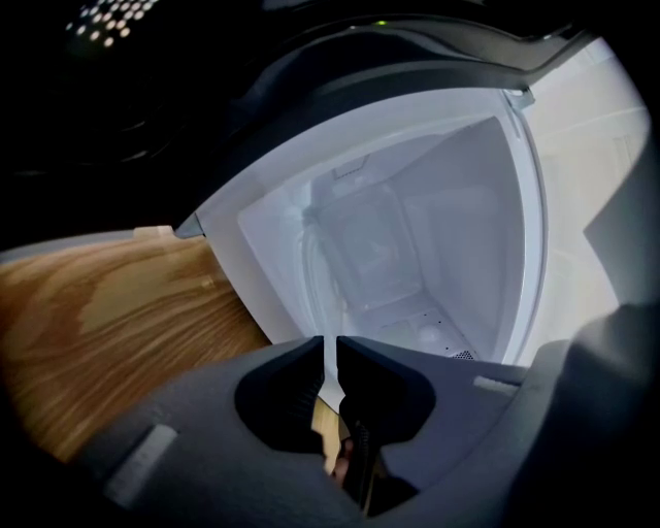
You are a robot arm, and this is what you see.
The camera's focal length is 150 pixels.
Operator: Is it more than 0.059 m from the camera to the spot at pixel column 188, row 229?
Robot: Yes.
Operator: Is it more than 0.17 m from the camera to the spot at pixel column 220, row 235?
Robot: No.
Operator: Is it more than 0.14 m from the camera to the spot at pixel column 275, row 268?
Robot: No.
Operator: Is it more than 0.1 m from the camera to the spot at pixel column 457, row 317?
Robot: Yes.
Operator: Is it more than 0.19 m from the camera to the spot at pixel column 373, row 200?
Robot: Yes.
